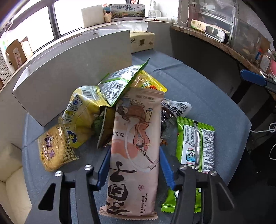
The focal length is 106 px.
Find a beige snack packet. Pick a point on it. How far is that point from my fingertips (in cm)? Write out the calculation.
Where the fingertips would meet: pixel (136, 147), depth ≈ 13.1 cm
Beige snack packet: pixel (136, 138), depth ≈ 11.6 cm
Forward = object depth - fingertip depth = 11.6 - 13.1 = -1.5 cm
Right of the fingertips ≈ 0.1 cm
Down from the fingertips ≈ -1.4 cm
Straight-line distance = √(forward² + right² + down²) = √((-1.5)² + 0.1² + (-1.4)²) = 2.1 cm
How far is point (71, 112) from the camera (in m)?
0.125
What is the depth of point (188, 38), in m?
0.576
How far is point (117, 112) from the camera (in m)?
0.124
